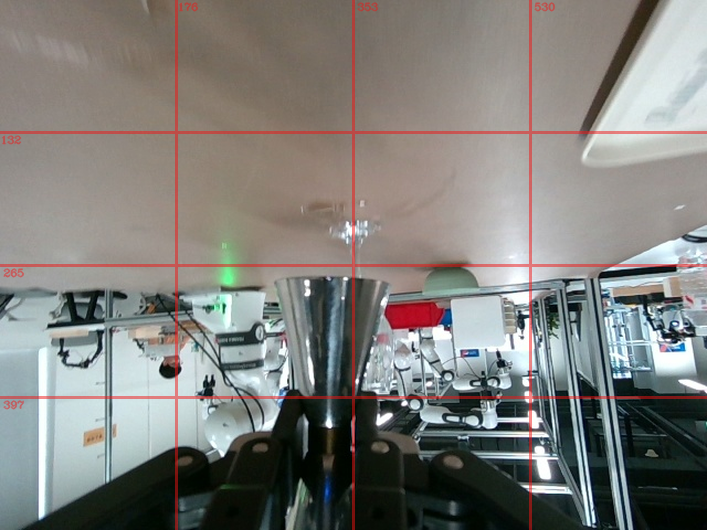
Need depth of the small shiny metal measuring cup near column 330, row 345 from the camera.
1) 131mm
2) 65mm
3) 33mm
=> 1
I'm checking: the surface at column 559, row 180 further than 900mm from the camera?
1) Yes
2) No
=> 2
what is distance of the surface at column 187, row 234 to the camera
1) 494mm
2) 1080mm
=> 1
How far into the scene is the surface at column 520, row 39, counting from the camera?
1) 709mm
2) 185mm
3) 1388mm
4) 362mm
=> 2
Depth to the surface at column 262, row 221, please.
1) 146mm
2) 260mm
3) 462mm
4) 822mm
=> 3
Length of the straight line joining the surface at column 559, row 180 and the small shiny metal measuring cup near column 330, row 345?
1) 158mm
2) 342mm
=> 2
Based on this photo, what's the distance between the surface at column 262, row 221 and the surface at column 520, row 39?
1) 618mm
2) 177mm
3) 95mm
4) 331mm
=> 4
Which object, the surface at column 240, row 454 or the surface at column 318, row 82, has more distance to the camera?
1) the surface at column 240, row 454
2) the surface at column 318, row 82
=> 2
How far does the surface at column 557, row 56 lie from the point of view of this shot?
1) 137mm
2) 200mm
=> 2
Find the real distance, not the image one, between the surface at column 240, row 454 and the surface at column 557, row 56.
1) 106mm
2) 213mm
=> 2
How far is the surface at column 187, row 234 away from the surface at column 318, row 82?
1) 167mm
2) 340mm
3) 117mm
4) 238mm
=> 2
